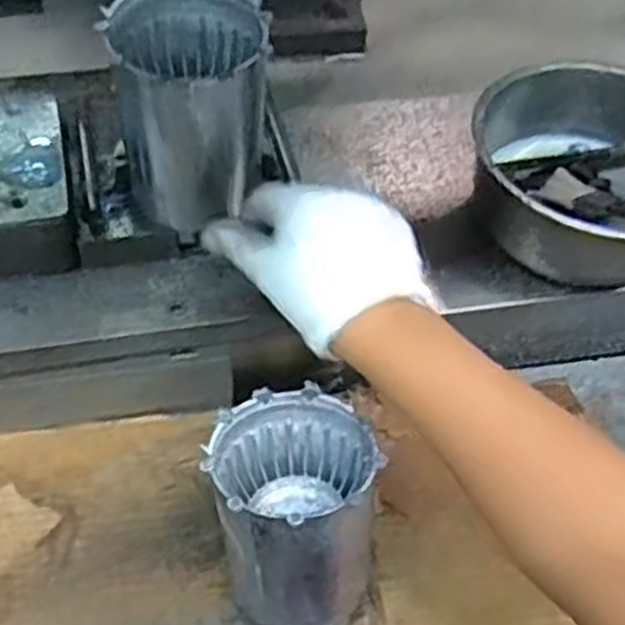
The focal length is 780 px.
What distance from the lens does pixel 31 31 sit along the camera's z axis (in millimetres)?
1028

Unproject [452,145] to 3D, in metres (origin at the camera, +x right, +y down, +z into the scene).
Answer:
(0.119, -0.139, 0.707)

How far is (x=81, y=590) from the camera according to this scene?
18.58 inches

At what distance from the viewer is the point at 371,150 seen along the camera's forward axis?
2.293 ft

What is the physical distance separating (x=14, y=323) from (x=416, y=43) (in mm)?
825

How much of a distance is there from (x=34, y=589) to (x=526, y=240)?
1.382 ft

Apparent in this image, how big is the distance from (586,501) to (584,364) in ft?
0.980

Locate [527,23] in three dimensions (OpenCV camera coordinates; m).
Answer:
(0.286, -0.378, 1.138)

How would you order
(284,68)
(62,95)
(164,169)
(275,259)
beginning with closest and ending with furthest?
1. (275,259)
2. (164,169)
3. (62,95)
4. (284,68)

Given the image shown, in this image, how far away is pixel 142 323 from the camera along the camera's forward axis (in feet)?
1.649

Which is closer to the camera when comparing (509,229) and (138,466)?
(138,466)

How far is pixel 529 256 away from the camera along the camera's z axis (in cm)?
60.1

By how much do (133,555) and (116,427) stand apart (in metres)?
0.102

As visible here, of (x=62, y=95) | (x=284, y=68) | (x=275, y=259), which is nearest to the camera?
(x=275, y=259)

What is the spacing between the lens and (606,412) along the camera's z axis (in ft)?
1.981

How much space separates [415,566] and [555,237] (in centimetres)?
25.2

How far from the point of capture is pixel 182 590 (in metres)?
0.478

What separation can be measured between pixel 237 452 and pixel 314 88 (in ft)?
1.992

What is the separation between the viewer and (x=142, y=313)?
509mm

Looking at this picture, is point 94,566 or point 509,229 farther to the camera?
point 509,229

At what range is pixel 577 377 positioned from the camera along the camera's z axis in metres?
0.628

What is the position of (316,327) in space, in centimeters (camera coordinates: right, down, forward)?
(0.2, 1.0, 43.6)

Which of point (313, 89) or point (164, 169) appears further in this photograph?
point (313, 89)
